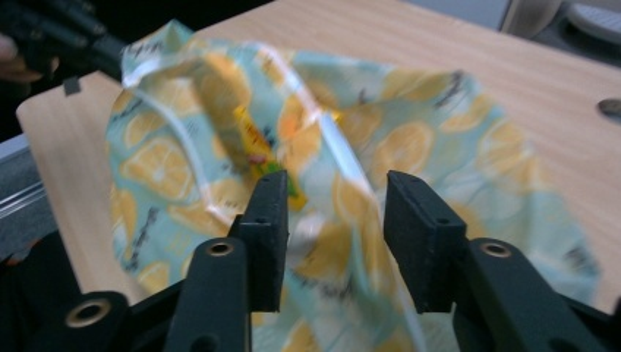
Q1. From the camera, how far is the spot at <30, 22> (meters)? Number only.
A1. 0.215

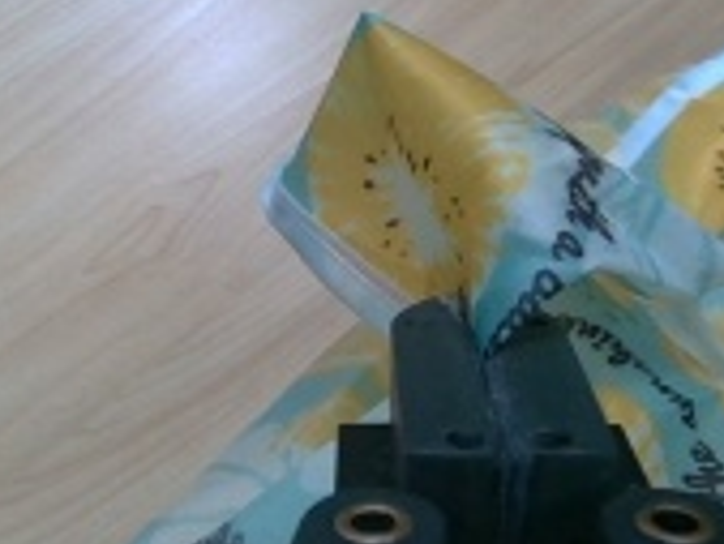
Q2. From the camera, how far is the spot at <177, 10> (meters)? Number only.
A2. 0.399

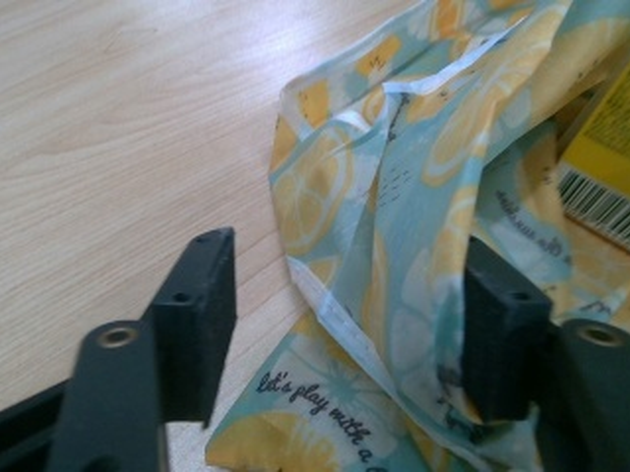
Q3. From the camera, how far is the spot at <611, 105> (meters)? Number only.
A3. 0.132

